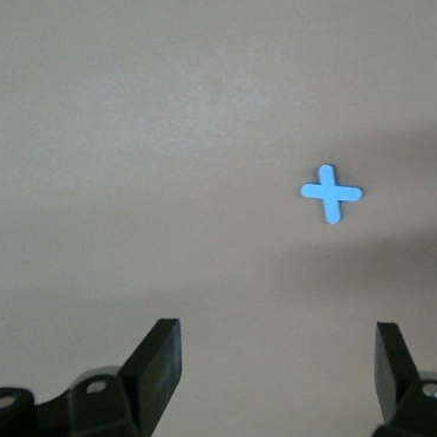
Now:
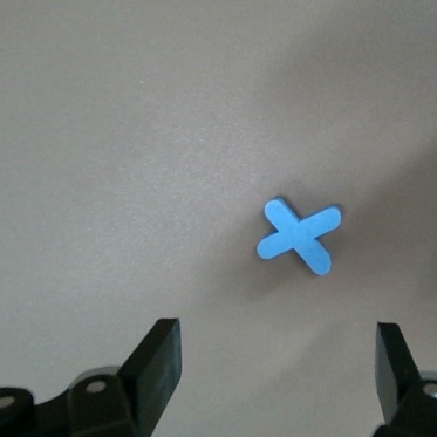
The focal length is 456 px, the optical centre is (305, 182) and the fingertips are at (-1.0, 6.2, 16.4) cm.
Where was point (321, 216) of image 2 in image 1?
[349, 189]
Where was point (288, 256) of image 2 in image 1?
[317, 201]
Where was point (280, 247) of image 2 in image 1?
[316, 194]
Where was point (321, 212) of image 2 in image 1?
[351, 188]
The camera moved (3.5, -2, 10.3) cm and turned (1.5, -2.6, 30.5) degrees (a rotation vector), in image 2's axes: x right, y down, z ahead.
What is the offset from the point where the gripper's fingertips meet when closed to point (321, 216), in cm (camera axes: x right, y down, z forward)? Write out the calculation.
Match in image 1: (349, 189)
Lens distortion: small
With the camera's turn undone = (349, 189) rotated by (-1.5, 2.6, -30.5) degrees = (370, 172)
Parallax in x = 370 - 321 = 49 px
Pixels from centre = 370 - 305 = 65 px
Depth = (focal length * move right - pixels from centre * move ahead) / parallax = (456 * 3.5 - 65 * 10.3) / 49 = (1596 - 669.5) / 49 = 926.5 / 49 = 18.9 cm
Right of the camera = (x - centre x) * depth / focal length = (321 - 305) * 18.9 / 456 = 0.7 cm
Down from the camera = (y - centre y) * depth / focal length = (216 - 182) * 18.9 / 456 = 1.4 cm
From the fingertips = (right, down, depth) - fingertips = (0.7, 1.4, 18.9) - (-1.0, 6.2, 16.4) = (1.7, -4.8, 2.5) cm
Between the fingers? no
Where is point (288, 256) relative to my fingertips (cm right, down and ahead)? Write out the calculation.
Match in image 1: (317, 201)
Lens distortion: small
With the camera's turn undone = (317, 201) rotated by (-1.5, 2.6, -30.5) degrees = (348, 198)
Parallax in x = 348 - 288 = 60 px
Pixels from centre = 348 - 305 = 43 px
Depth = (focal length * move right - pixels from centre * move ahead) / parallax = (456 * 3.5 - 43 * 10.3) / 60 = (1596 - 442.9) / 60 = 1153.1 / 60 = 19.2 cm
Right of the camera = (x - centre x) * depth / focal length = (288 - 305) * 19.2 / 456 = -0.7 cm
Down from the camera = (y - centre y) * depth / focal length = (256 - 182) * 19.2 / 456 = 3.1 cm
From the fingertips = (right, down, depth) - fingertips = (-0.7, 3.1, 19.2) - (-1.0, 6.2, 16.4) = (0.3, -3.1, 2.8) cm
Between the fingers? no
